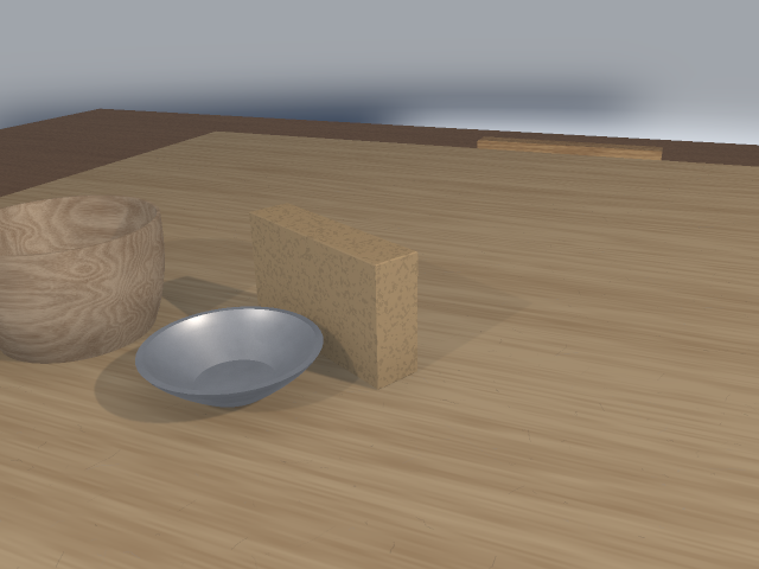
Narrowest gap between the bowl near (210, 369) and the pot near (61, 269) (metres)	0.041 m
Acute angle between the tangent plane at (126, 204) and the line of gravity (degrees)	1°
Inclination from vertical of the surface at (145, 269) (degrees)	5°
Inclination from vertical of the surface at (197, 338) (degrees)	47°
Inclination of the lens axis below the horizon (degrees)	23°
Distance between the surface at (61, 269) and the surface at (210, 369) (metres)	0.120 m
